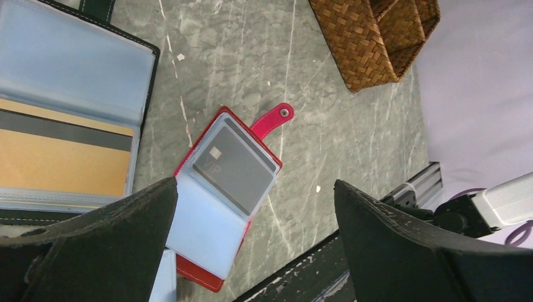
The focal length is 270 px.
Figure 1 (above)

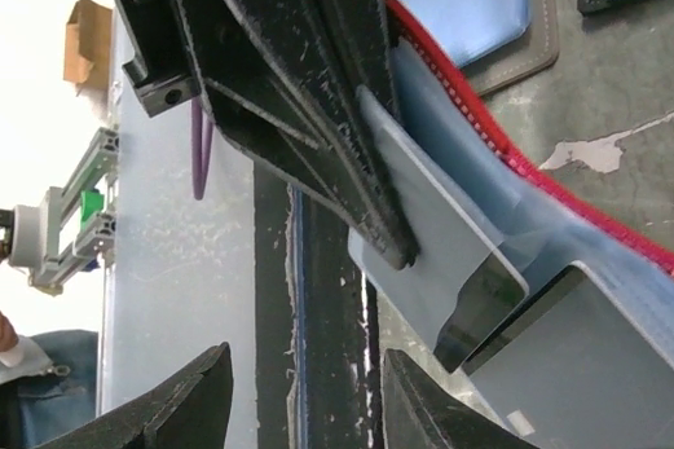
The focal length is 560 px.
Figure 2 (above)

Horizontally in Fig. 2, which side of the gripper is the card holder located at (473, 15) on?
right
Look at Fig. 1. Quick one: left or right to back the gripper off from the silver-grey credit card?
right
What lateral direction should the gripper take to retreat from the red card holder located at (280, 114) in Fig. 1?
left
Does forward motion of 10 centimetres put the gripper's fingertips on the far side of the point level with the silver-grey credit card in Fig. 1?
yes
